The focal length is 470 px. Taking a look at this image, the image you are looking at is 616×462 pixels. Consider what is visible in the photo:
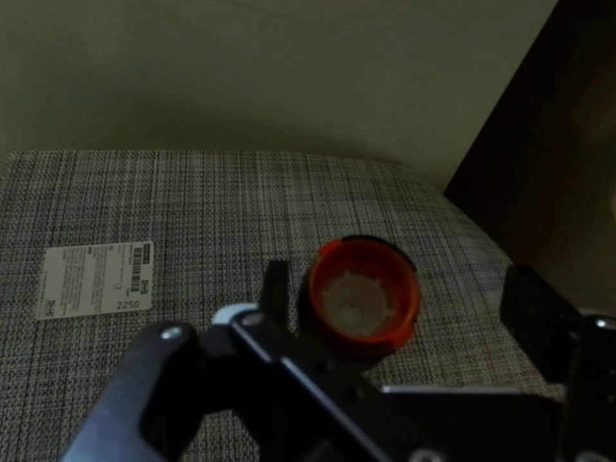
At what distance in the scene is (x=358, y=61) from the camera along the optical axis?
33.9 centimetres

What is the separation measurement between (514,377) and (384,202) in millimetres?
142

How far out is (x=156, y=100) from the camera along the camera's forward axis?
0.405 metres

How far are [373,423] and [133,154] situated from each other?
29.8 centimetres

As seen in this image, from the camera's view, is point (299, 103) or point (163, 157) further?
point (299, 103)

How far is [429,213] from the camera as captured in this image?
34.7 centimetres

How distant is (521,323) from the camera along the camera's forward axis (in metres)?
0.149

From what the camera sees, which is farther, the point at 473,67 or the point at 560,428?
the point at 473,67

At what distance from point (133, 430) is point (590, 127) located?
475 mm

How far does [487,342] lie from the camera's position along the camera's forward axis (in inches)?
11.47

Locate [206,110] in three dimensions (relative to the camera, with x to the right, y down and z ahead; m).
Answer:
(-0.087, -0.104, 0.404)

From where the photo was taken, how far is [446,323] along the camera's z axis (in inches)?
11.57

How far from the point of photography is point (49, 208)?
29.5cm

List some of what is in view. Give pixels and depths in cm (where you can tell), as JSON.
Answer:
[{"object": "towel", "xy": [201, 205], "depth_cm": 31.1}, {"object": "spice bottle", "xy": [364, 297]}]

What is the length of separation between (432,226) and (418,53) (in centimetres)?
12.1

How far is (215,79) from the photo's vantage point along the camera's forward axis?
37.6 centimetres

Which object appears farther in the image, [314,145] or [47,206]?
[314,145]

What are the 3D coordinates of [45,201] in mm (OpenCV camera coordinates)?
(-166, -19, 298)
